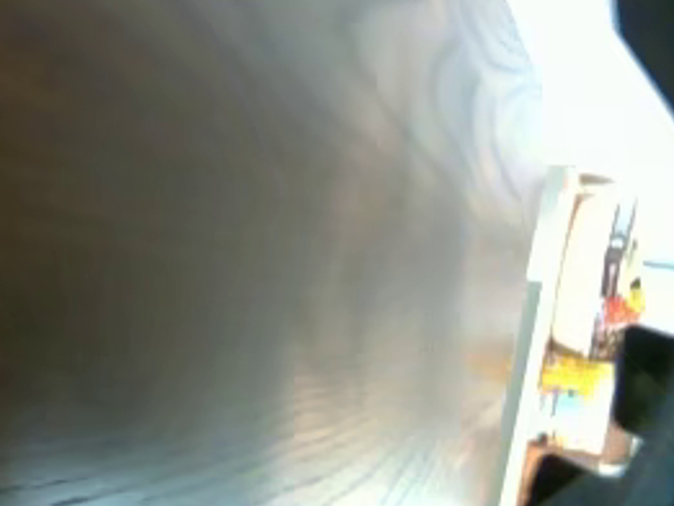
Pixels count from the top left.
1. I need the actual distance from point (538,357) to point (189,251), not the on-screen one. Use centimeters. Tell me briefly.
Just about 111.0 cm.
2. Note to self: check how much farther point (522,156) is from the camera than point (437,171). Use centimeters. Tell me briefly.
Close to 30.3 cm.
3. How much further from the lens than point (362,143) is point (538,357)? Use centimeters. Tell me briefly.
Roughly 91.9 cm.
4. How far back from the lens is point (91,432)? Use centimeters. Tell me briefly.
Estimated at 19.6 cm.
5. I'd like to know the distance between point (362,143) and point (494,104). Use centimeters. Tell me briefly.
Roughly 28.6 cm.
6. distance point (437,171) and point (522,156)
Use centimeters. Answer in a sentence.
They're about 32.4 cm apart.
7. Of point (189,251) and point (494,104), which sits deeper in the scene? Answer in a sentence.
Point (494,104) is deeper.
